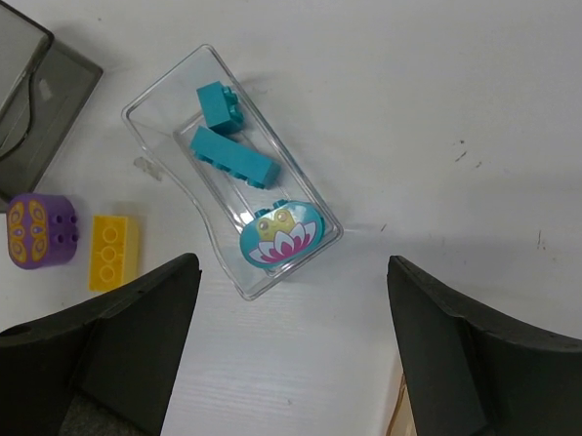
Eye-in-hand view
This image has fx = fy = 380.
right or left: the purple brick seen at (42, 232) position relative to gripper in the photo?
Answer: left
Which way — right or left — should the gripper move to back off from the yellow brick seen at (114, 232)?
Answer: right
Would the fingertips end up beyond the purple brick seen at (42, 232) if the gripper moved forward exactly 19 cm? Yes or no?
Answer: yes
